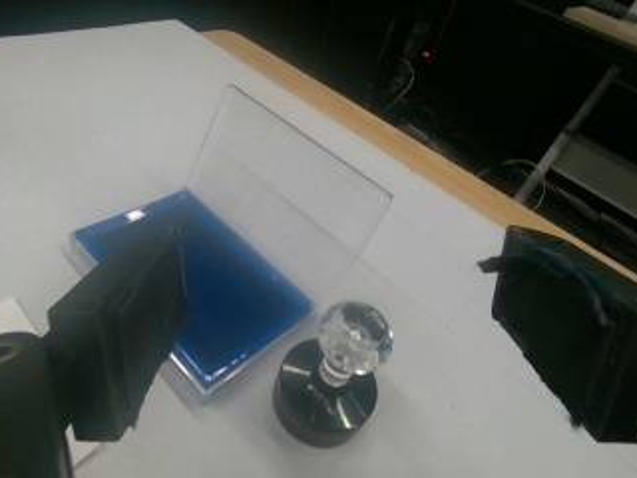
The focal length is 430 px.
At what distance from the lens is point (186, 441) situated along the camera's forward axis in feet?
0.68

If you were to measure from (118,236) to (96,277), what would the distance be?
0.21 meters

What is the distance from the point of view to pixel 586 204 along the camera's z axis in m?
1.65

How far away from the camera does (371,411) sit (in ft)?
0.72

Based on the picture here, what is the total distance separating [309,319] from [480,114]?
69.51 inches

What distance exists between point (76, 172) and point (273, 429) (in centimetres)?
24.0

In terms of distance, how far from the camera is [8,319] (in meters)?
0.23

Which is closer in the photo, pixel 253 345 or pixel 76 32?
pixel 253 345

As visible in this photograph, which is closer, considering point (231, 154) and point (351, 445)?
point (351, 445)

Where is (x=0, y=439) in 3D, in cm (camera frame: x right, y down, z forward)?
(-3.6, 2.3, 4.7)

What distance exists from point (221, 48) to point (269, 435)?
487 mm

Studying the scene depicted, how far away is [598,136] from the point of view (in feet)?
4.76

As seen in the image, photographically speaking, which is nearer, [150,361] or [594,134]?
[150,361]

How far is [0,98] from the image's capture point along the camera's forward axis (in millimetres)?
363

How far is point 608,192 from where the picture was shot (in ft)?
4.96

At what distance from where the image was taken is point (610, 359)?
0.07 meters

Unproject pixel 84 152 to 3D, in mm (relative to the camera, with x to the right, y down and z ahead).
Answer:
(-188, -70, 340)

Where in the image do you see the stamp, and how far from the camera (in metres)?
[329, 383], 0.213 metres
